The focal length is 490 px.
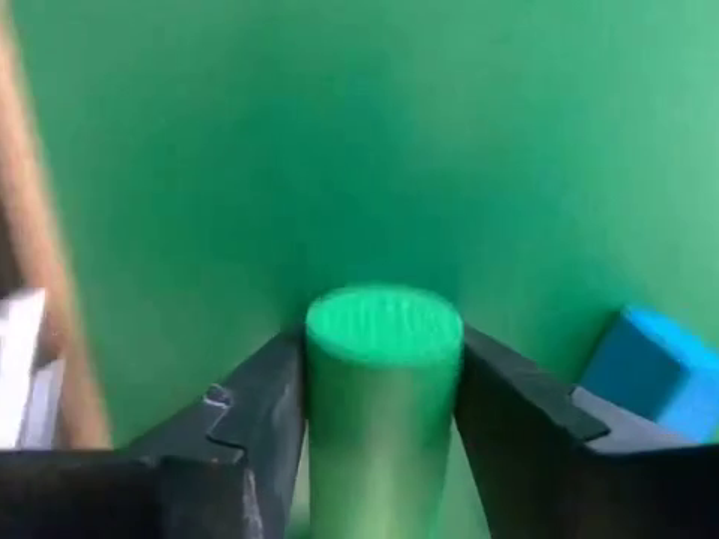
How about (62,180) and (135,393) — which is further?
(135,393)

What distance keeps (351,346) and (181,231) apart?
47 millimetres

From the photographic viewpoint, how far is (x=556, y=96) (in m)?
0.098

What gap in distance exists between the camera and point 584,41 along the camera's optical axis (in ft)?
0.310

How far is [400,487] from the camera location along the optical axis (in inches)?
3.56

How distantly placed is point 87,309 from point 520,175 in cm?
10.1

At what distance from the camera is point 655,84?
0.098m

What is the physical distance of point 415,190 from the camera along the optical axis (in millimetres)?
104

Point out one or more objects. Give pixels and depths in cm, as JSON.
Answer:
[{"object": "green round block", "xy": [384, 373], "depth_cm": 8.2}, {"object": "blue block", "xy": [656, 373], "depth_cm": 9.8}]

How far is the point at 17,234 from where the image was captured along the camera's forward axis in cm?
10.2

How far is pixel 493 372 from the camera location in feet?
0.274

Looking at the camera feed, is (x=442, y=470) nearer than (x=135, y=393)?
Yes

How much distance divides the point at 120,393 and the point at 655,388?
12.1 centimetres

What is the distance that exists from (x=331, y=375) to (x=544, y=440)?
0.116ft

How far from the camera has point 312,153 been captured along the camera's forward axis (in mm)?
99

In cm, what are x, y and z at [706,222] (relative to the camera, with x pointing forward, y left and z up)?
(11.1, -7.8, 1.1)

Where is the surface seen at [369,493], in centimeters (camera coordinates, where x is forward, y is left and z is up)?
(9.0, -0.2, -4.2)
